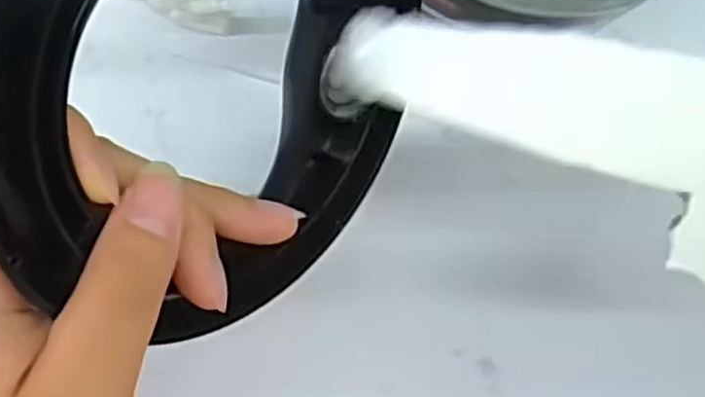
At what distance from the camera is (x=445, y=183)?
13.23 inches

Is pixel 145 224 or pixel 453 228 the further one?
pixel 453 228

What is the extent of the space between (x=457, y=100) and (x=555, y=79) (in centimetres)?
2.5

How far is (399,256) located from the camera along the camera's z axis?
336 millimetres

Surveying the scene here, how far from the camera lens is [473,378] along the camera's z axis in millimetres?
341

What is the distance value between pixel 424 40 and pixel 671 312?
0.713 ft

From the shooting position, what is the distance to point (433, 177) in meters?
0.335

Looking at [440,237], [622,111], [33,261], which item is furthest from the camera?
[440,237]

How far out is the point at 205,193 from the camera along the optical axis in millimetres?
195

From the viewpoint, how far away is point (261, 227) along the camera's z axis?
0.656 feet

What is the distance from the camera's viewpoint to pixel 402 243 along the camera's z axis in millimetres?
336

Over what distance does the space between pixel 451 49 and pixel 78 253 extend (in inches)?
4.13

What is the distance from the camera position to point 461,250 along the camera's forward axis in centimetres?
34.1

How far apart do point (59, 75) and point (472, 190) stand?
0.221 m

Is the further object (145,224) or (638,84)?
(638,84)

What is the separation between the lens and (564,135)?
0.216m

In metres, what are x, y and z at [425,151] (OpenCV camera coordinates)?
(0.028, -0.020, 0.333)

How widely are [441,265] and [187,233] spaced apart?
0.178m

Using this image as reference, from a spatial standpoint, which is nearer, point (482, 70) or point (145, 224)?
point (145, 224)

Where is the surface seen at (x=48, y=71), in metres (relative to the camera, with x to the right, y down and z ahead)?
(-0.060, -0.025, 0.142)

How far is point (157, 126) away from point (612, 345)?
212mm

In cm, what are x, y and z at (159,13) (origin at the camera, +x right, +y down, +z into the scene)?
(-8.4, -8.1, 32.4)

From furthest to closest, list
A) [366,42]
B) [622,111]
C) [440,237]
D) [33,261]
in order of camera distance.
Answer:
[440,237] > [622,111] > [366,42] > [33,261]
